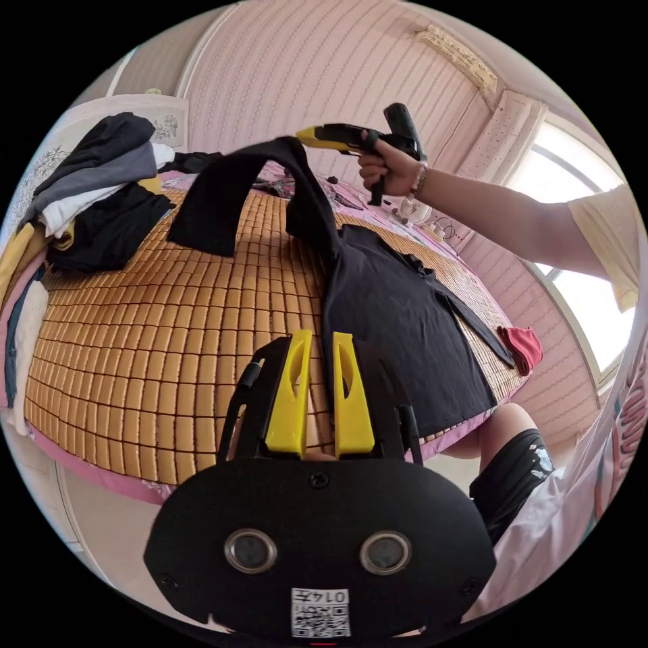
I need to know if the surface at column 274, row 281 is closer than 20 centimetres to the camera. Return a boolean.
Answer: False
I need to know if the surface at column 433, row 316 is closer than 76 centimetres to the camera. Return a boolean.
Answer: True
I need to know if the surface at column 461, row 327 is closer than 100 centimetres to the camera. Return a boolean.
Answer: True
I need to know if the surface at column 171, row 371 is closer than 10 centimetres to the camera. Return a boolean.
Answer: False
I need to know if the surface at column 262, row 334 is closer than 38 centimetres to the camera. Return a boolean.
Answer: True
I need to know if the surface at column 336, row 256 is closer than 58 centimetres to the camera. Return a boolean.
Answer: True
